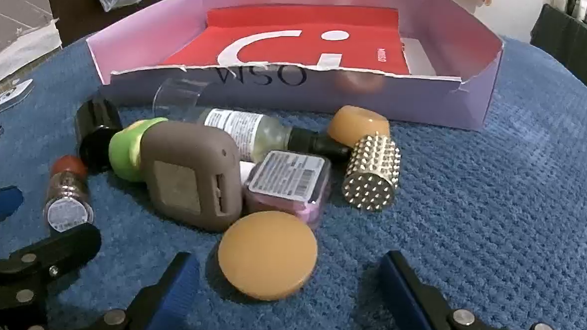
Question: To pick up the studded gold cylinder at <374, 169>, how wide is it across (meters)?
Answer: ~0.024 m

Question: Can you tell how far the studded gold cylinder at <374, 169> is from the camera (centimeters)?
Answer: ~13.2 cm

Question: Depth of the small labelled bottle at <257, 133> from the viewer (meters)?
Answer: ~0.157 m

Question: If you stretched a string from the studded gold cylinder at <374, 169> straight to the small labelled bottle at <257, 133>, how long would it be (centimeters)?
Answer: ~6.3 cm

